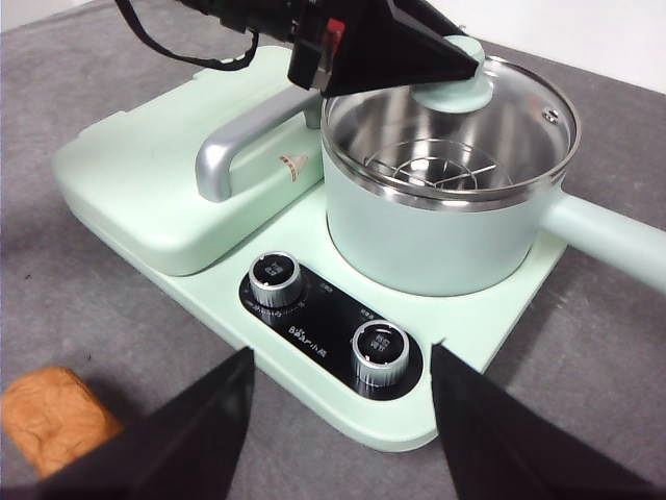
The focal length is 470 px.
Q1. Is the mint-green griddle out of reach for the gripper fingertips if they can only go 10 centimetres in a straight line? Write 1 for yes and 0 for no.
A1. 1

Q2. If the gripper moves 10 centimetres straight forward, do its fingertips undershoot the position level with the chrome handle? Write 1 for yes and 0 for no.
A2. 1

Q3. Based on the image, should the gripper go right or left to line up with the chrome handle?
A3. left

